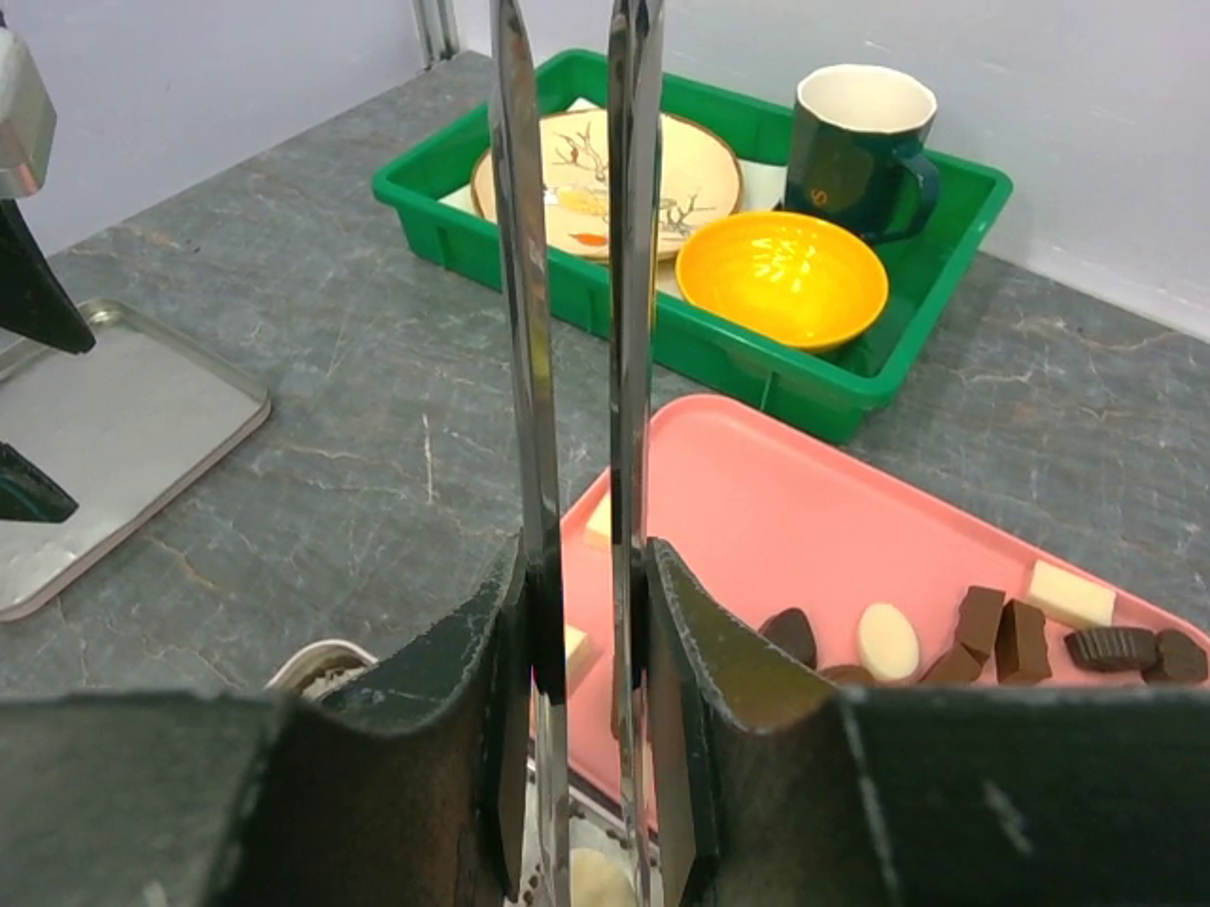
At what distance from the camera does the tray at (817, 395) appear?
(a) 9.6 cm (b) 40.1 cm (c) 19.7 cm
b
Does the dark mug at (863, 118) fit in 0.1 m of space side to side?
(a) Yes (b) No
a
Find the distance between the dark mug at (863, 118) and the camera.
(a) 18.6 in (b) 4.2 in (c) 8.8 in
a
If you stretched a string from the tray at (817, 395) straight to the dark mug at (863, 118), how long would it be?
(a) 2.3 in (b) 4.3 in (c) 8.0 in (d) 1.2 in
c
